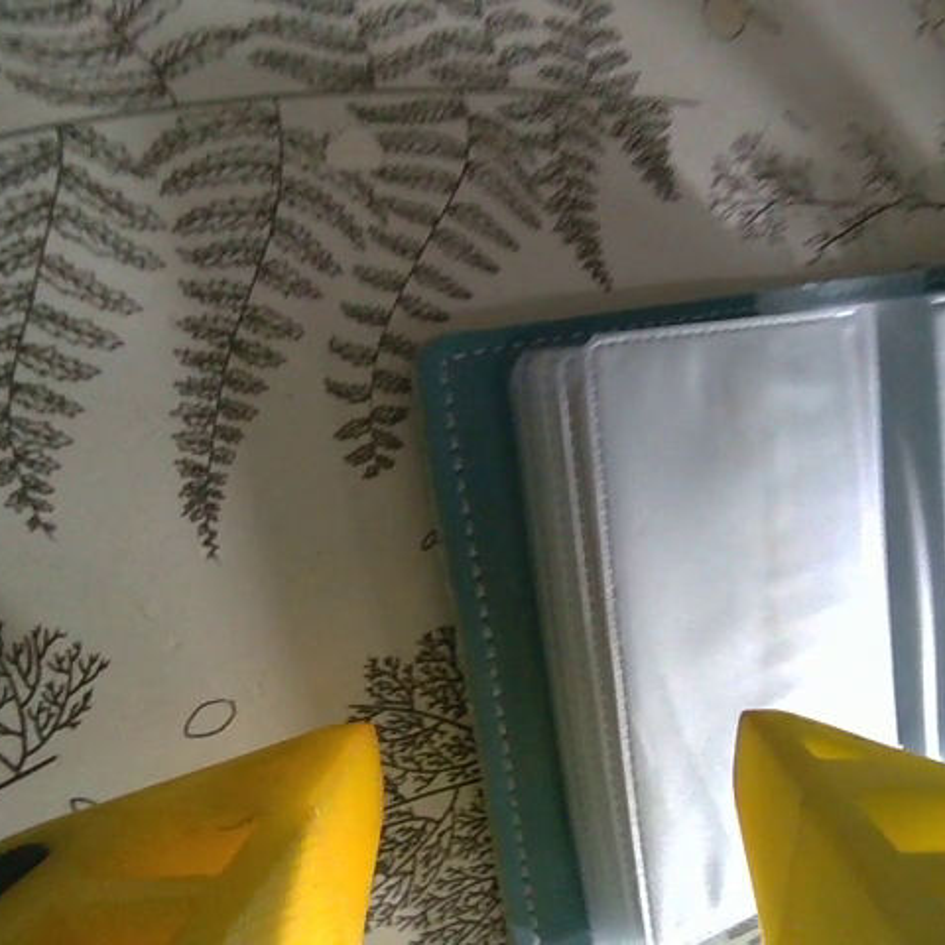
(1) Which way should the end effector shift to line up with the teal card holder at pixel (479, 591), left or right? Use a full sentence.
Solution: The teal card holder at pixel (479, 591) lies to the gripper's left.
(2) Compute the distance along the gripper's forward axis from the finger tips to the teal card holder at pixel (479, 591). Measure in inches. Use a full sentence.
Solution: Depth-wise, along the approach, the teal card holder at pixel (479, 591) lies in front of the fingers by 0.7 in.
